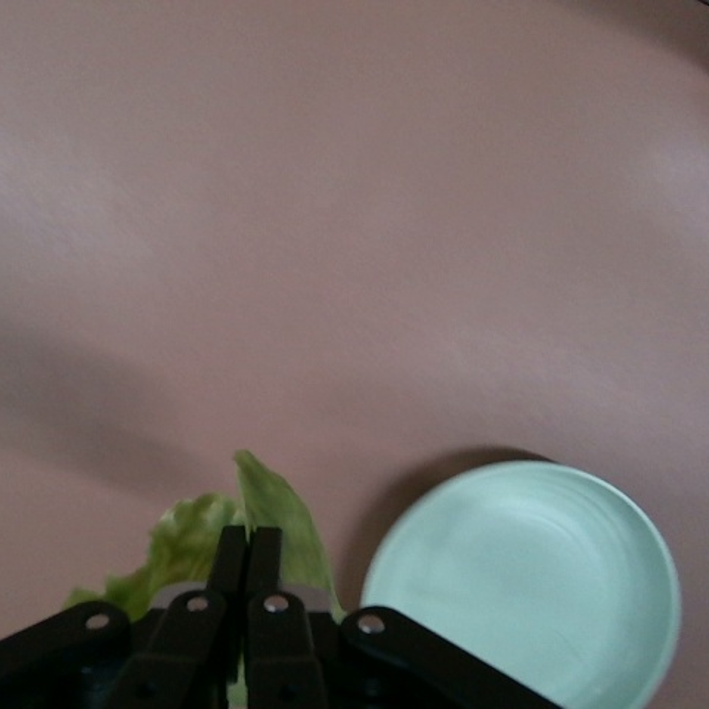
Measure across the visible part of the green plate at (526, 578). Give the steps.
True span ≈ 18.8 cm
Edge pixels: (412, 507), (677, 641)
Apparent span = √((677 − 412)² + (641 − 507)²) = 297 px
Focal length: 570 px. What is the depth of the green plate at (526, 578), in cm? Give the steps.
Distance from the camera = focal length × true span / apparent span = 570 × 18.8 / 297 = 36.1 cm
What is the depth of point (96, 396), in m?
0.36
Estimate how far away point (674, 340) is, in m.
0.36
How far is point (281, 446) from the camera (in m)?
0.36
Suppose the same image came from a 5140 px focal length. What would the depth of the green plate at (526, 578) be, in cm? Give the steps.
Distance from the camera = focal length × true span / apparent span = 5140 × 18.8 / 297 = 325.4 cm
